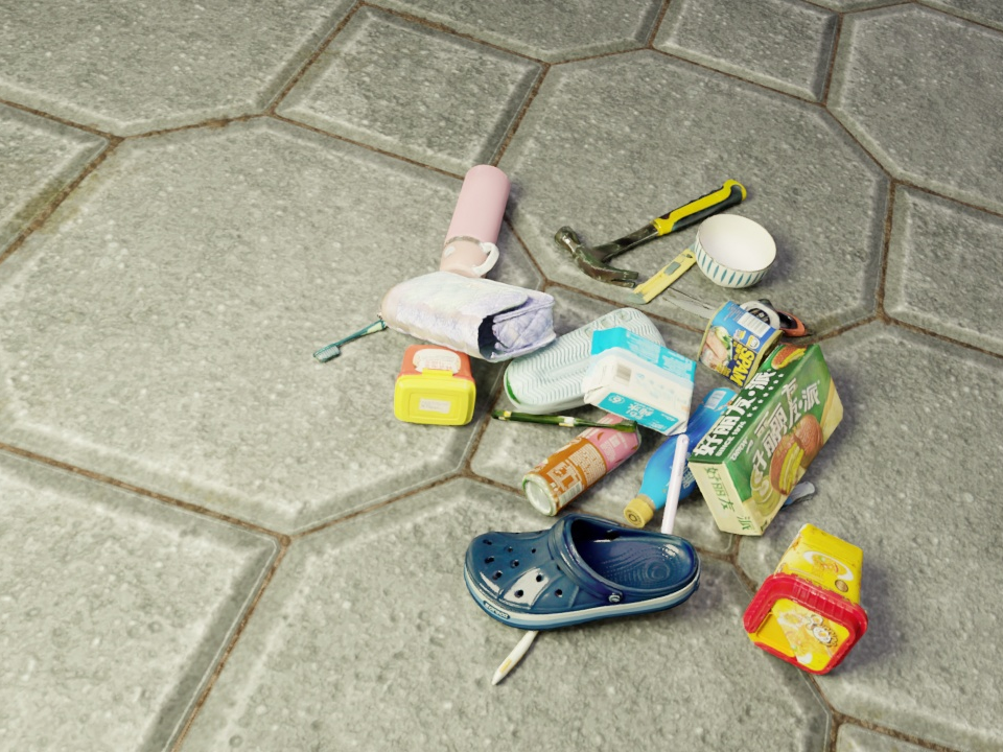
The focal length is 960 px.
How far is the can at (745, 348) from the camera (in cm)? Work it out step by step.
Endpoints: (754, 315), (717, 372)
Actual size ≈ 8.8 cm
Size in pixels = √((754 − 717)² + (372 − 315)²) = 68 px
Depth = focal length × actual size ÷ size in pixels = 960 × 8.8 ÷ 68 = 124.2 cm
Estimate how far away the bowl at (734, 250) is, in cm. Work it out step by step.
Endpoints: (693, 249), (776, 249)
Actual size ≈ 12.0 cm
Size in pixels = 776 − 693 = 83 px
Depth = focal length × actual size ÷ size in pixels = 960 × 12.0 ÷ 83 = 138.8 cm
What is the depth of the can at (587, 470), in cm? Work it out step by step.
Endpoints: (535, 508), (637, 431)
Actual size ≈ 14.9 cm
Size in pixels = √((637 − 535)² + (508 − 431)²) = 128 px
Depth = focal length × actual size ÷ size in pixels = 960 × 14.9 ÷ 128 = 111.8 cm
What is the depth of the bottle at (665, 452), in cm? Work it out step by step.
Endpoints: (712, 389), (643, 527)
Actual size ≈ 18.4 cm
Size in pixels = √((712 − 643)² + (527 − 389)²) = 154 px
Depth = focal length × actual size ÷ size in pixels = 960 × 18.4 ÷ 154 = 114.7 cm
